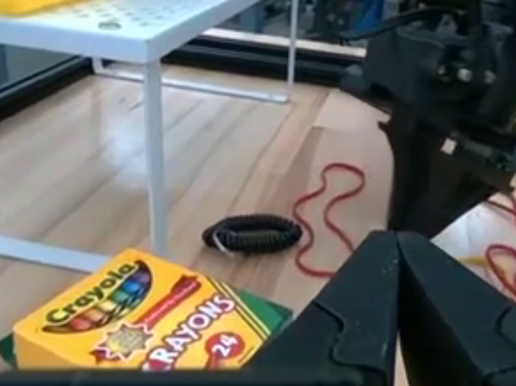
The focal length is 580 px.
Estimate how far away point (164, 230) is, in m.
0.306
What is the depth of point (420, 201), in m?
0.343
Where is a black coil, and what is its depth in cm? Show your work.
Location: (251, 233)
Endpoints: (203, 233), (301, 233)
Span in pixels = 301 - 203 = 98 px
True span ≈ 5.9 cm
Distance from the camera = focal length · true span / span in pixels = 580 · 5.9 / 98 = 34.9 cm
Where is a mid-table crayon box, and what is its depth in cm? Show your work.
Location: (148, 315)
Endpoints: (40, 308), (289, 311)
Span in pixels = √((289 - 40)² + (311 - 308)²) = 249 px
True span ≈ 10.9 cm
Distance from the camera = focal length · true span / span in pixels = 580 · 10.9 / 249 = 25.4 cm
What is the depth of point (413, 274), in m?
0.087
